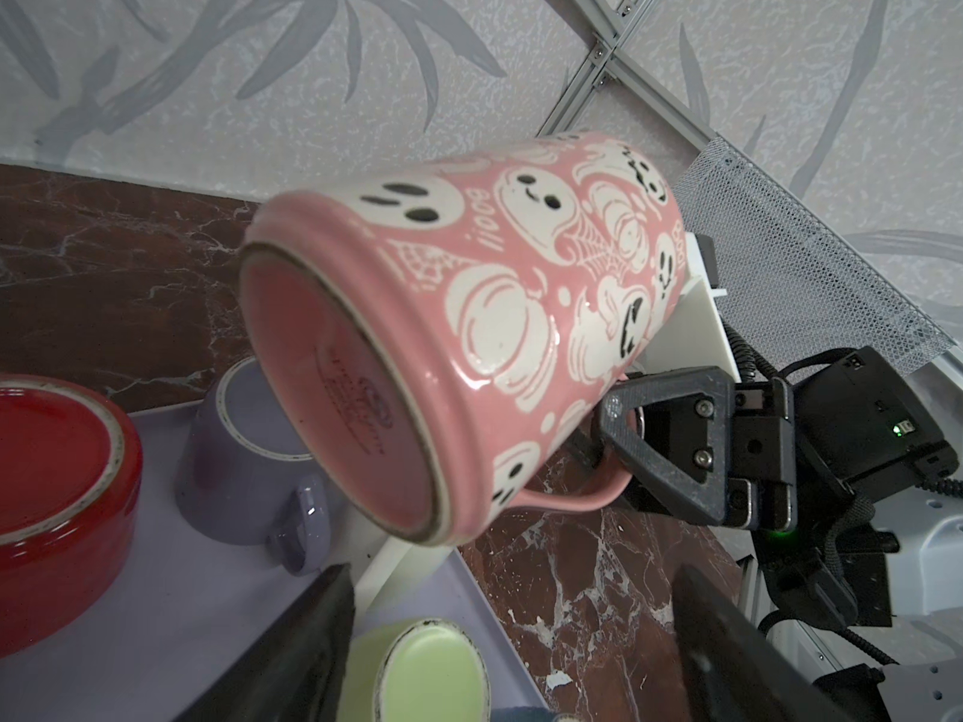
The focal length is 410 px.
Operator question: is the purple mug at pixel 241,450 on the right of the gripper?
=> no
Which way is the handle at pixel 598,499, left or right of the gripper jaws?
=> right
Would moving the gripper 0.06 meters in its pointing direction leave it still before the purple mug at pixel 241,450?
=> yes
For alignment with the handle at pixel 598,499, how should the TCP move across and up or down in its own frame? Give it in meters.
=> 0.033 right / 0.028 down
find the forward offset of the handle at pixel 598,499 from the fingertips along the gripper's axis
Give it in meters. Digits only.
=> 0.056
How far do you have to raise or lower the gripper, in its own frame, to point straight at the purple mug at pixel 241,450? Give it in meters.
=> 0.047 down
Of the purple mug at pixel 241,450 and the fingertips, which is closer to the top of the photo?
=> the purple mug at pixel 241,450
